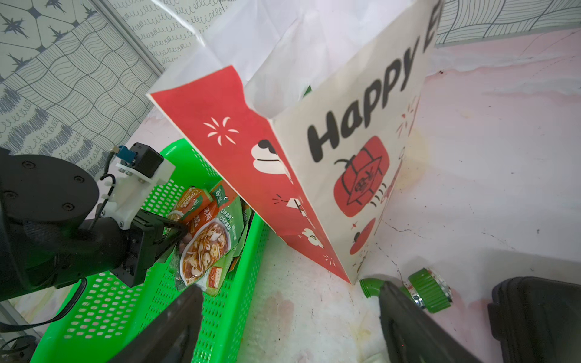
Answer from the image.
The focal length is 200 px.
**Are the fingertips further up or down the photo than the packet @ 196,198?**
down

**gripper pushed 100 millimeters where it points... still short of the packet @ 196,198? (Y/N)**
Y

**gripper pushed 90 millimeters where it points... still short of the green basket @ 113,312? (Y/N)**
Y

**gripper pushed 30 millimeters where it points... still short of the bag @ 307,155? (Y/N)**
N

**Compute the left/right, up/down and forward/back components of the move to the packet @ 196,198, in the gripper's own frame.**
left 158 millimeters, then down 97 millimeters, then forward 231 millimeters

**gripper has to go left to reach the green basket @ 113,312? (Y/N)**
Y

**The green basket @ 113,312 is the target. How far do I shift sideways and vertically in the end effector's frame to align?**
left 270 millimeters, then down 226 millimeters

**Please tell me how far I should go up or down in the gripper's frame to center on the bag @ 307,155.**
up 59 millimeters

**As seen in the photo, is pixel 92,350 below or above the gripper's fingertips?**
below

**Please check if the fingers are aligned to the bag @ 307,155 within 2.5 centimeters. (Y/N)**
N

